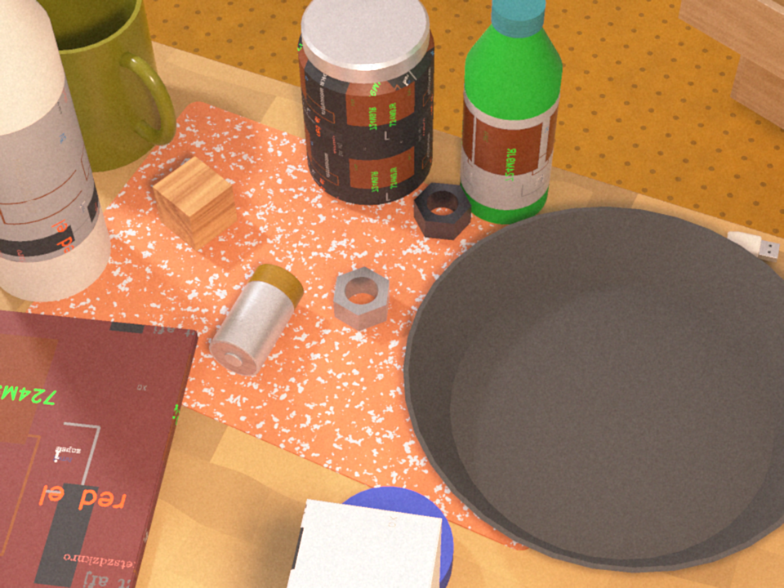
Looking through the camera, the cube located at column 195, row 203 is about 0.881 m away.
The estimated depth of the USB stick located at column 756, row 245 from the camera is 0.891 m.
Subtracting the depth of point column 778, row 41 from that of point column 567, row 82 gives 0.513 m.
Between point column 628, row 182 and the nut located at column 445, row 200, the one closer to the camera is the nut located at column 445, row 200.
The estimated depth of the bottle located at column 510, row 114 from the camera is 0.832 m.
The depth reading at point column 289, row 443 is 0.820 m.
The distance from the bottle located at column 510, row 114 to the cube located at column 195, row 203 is 0.202 m.
